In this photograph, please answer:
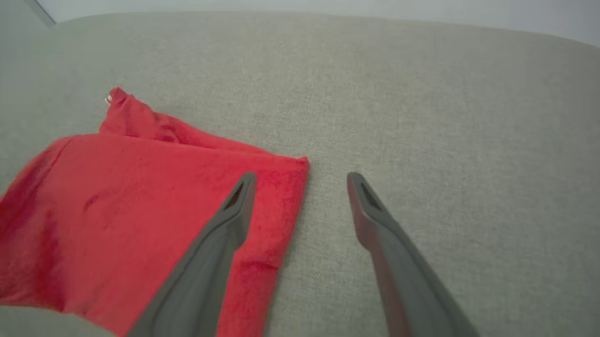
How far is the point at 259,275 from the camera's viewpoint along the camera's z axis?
0.15 m

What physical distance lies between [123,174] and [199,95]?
0.407 feet

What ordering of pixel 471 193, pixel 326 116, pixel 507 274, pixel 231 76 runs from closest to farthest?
pixel 507 274
pixel 471 193
pixel 326 116
pixel 231 76

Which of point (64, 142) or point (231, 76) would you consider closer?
point (64, 142)

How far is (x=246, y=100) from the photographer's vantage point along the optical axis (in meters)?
0.25

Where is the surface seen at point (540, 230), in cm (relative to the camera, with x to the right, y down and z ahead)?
(17.8, 4.7, 16.0)

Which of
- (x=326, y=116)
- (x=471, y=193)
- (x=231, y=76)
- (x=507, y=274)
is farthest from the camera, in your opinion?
(x=231, y=76)

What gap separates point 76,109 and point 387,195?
1.199 ft

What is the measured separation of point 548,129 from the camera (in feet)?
0.67

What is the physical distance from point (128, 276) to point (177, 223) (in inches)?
1.71

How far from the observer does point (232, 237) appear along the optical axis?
0.08 meters

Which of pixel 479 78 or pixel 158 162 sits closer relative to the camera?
pixel 158 162

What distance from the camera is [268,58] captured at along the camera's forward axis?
290 mm

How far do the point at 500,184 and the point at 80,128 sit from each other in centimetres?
42.0

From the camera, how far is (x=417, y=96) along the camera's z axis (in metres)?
0.23

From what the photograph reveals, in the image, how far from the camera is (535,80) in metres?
0.24

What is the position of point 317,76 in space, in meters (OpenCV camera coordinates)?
(0.021, -0.104, 0.263)

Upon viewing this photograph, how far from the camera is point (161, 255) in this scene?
5.77 inches

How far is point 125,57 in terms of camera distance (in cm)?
32.3

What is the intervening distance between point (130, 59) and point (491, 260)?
0.46 metres

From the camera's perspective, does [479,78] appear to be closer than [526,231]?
No

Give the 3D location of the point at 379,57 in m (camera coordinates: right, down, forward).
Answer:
(0.099, -0.132, 0.278)

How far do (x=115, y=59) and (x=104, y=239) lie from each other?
29.8cm
